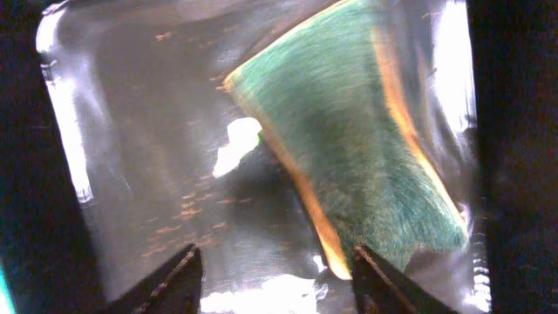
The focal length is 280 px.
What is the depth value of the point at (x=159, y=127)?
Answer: Depth: 12.6 centimeters.
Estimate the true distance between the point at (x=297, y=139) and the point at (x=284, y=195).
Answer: ~2.6 centimeters
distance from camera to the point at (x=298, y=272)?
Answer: I'd say 13.1 centimeters.
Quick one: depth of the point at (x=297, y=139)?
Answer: The point at (x=297, y=139) sits about 12.2 centimeters away.
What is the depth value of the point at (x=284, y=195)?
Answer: 12.6 centimeters.
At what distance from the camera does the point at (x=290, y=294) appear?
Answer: 13.3 centimeters from the camera.
